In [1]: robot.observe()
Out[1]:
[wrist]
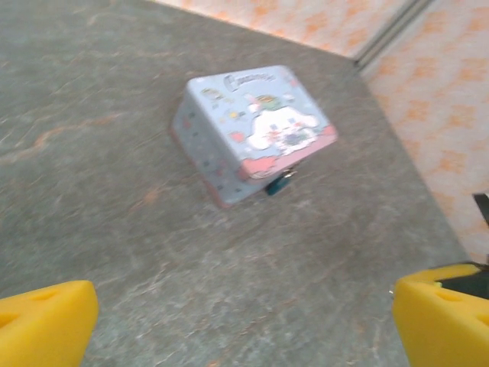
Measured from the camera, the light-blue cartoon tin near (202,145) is 12.7 inches away.
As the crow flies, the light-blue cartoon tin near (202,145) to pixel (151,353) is 7.8 inches.
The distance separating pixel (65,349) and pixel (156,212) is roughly 9.0 inches.
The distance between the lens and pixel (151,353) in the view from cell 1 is 9.5 inches.
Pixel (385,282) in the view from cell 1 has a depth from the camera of 16.2 inches.
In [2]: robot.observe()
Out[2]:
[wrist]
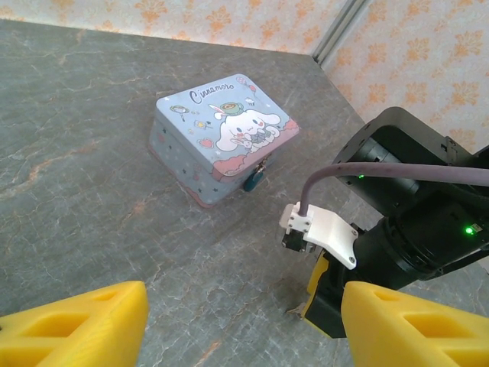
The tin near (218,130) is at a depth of 14.2 inches.
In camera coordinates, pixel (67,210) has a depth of 12.2 inches.
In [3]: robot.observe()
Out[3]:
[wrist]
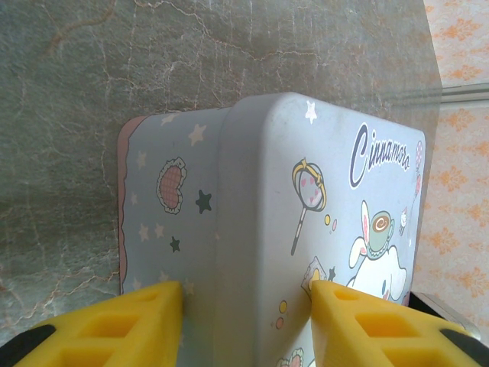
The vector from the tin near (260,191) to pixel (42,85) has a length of 3.2 inches.
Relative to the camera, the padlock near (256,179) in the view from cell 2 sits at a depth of 16.3 inches.
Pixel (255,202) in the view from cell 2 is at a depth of 16.6 inches.
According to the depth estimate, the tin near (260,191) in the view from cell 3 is 2.8 inches from the camera.
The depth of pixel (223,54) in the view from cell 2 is 24.3 inches.
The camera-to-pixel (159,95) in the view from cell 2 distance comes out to 18.4 inches.
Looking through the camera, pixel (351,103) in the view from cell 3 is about 11.2 inches away.
